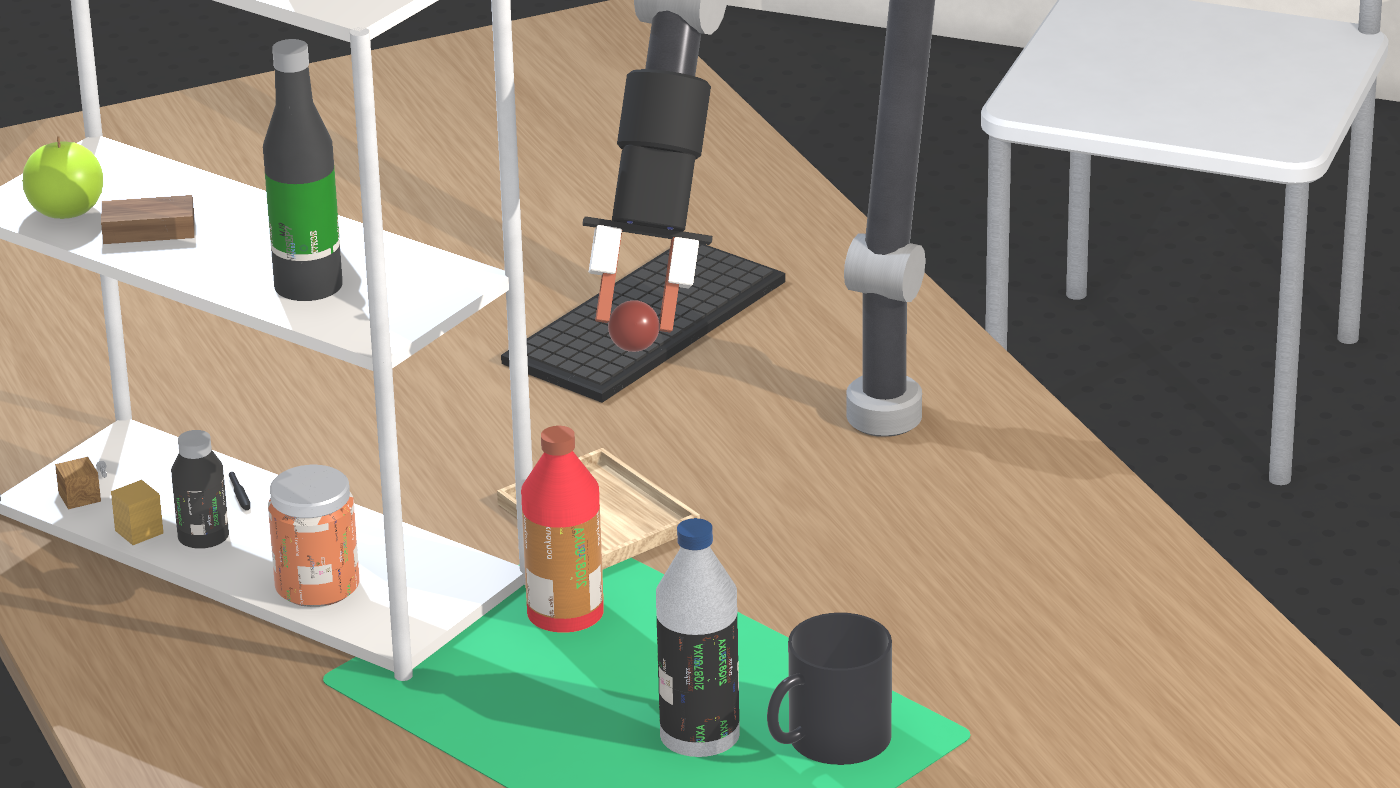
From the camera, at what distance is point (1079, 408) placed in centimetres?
547.0

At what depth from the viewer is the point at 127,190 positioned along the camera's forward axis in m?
3.812

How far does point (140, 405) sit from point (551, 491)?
1.989 feet

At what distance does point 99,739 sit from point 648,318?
0.627 metres

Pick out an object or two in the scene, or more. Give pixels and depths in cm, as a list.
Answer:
- mug (836, 689): 352.9 cm
- block (147, 219): 371.6 cm

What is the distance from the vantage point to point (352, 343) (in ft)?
11.686

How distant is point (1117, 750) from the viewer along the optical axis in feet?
11.748

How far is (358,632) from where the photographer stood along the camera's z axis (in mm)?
3736

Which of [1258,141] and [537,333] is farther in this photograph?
[1258,141]

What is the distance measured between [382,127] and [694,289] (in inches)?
21.22

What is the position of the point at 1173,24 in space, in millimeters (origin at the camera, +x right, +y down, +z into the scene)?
(615, -480, 5405)

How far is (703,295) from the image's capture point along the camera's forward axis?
13.939 ft

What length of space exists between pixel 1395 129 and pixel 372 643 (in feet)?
9.260

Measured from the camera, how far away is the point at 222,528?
386.4 cm

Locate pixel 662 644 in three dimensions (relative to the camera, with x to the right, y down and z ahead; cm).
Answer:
(-3.2, 21.3, 354.4)

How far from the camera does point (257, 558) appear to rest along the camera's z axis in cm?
384.5

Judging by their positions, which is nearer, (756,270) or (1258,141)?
(756,270)

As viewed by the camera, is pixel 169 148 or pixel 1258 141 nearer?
pixel 169 148
